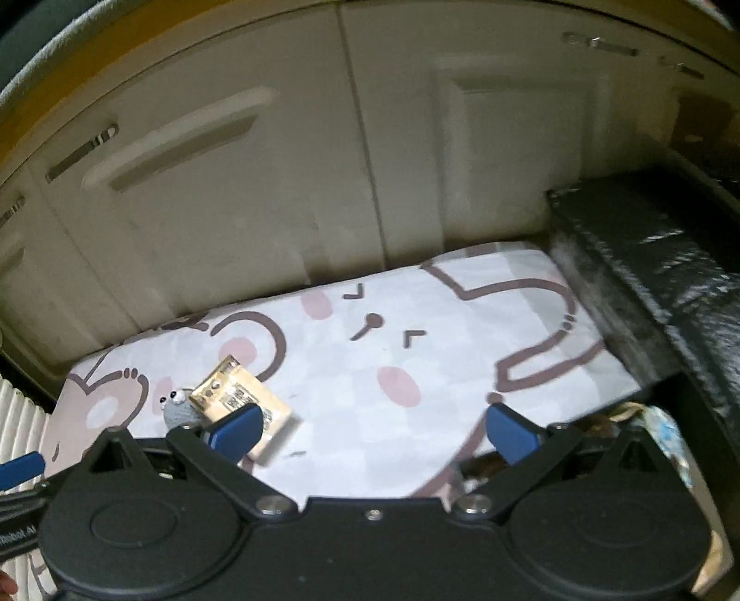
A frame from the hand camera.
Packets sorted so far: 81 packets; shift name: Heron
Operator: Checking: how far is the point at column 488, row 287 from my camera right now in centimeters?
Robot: The camera is 34.8 cm from the point at column 488, row 287.
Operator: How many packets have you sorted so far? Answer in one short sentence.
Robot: I have sorted 81 packets so far.
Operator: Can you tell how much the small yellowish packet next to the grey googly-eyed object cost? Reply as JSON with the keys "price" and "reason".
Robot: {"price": null, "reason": "I can't tell what the packet cost from the photo."}
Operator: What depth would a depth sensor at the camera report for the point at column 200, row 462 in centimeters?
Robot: I'd estimate 6.8 cm.
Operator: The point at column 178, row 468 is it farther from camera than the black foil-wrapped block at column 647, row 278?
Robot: no
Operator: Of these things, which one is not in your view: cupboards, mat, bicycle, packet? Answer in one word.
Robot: Bicycle
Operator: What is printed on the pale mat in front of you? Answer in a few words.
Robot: Cartoon animals with pink cheeks
